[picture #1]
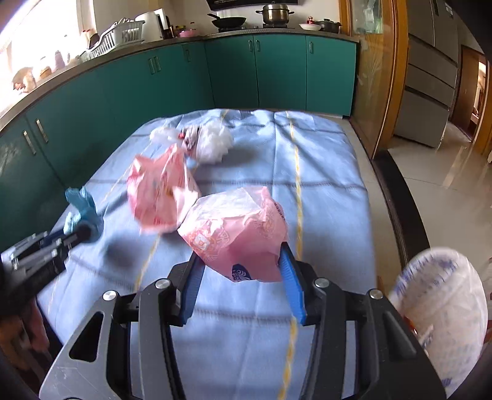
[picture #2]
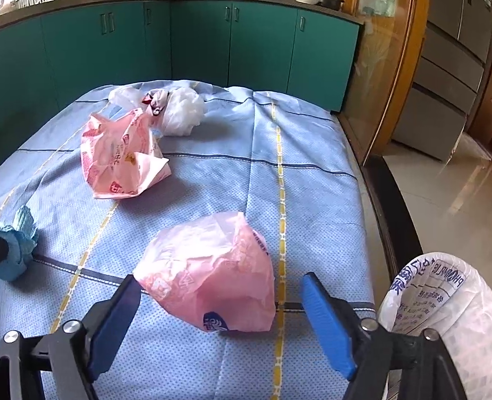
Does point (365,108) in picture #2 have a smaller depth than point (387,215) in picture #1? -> nope
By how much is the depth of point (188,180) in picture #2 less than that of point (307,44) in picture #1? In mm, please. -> 808 millimeters
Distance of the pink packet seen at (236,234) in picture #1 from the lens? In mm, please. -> 103 millimeters
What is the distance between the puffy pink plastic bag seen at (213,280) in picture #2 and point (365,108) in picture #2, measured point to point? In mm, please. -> 1469 millimeters
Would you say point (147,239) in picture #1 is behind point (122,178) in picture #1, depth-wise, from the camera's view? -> nope
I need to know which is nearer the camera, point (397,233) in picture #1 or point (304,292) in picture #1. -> point (304,292) in picture #1
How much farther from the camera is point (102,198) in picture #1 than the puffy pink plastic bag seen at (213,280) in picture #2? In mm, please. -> 169 millimeters
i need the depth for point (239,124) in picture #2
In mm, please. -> 339 millimeters
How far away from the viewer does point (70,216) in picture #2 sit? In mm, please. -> 189 millimeters
